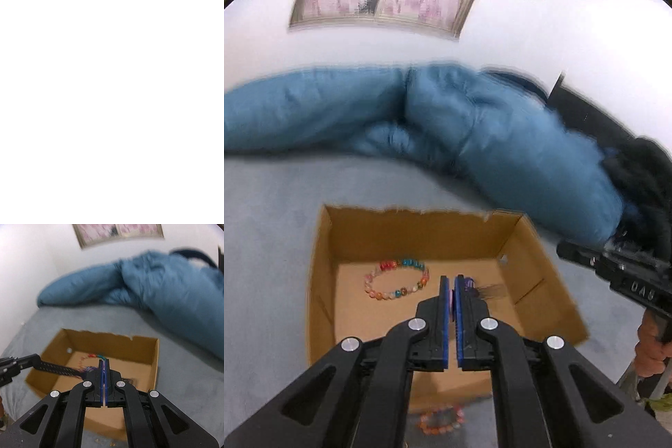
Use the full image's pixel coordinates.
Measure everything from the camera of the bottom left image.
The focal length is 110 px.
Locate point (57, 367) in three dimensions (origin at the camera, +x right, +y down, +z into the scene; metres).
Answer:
(-0.095, 0.055, 0.163)

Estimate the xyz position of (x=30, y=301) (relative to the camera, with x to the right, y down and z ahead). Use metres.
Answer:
(-1.299, -0.568, 1.268)

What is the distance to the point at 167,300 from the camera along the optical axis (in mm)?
259

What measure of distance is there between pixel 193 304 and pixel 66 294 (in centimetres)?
65.2

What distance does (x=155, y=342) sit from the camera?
0.781ft

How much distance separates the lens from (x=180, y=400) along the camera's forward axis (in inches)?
8.06

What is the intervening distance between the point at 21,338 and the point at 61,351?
1.612 ft

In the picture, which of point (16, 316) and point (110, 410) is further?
point (16, 316)

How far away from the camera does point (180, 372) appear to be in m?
0.264

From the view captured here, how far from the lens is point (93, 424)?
0.203 meters

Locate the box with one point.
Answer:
(154, 358)

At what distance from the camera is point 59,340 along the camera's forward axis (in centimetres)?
32.2

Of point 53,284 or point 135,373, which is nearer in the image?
point 135,373

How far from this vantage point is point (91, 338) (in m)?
0.302

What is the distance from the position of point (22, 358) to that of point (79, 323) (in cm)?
41.9

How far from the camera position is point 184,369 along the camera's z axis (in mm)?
264

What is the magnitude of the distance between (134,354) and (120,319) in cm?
24.4
